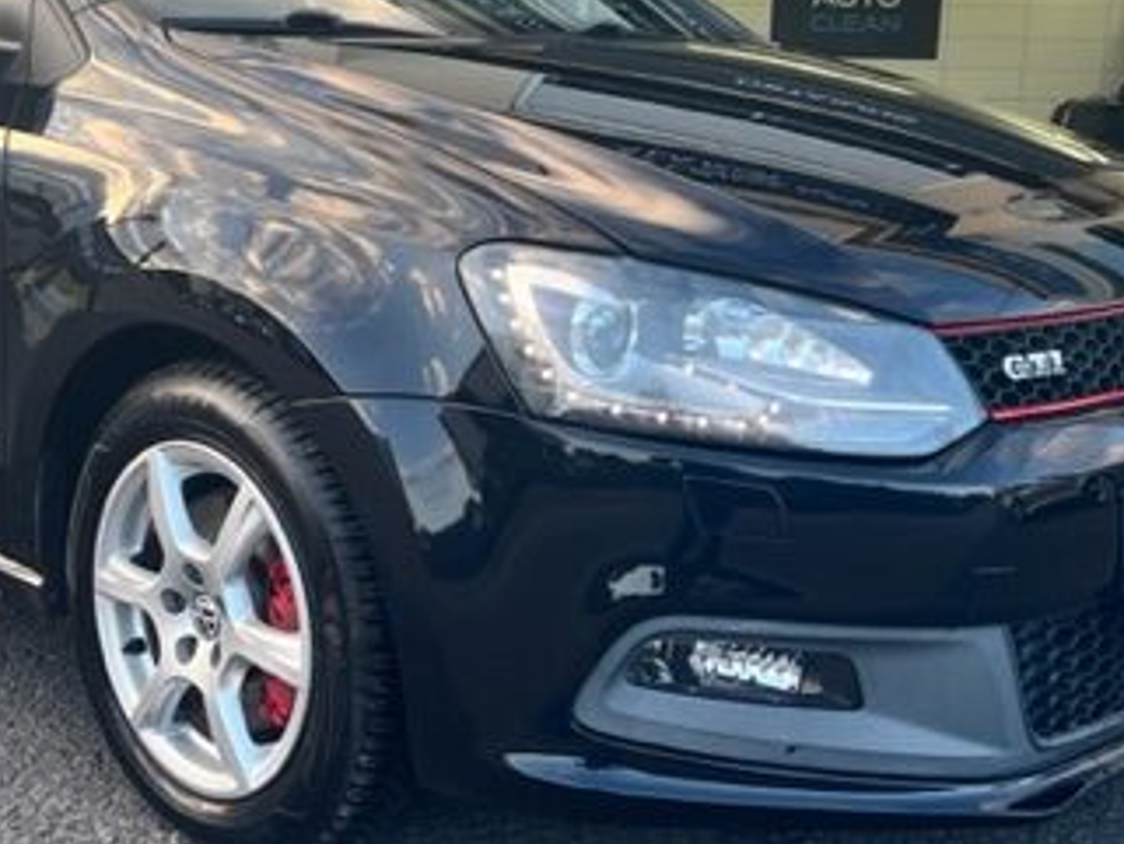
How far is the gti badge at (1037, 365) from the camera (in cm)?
169.9
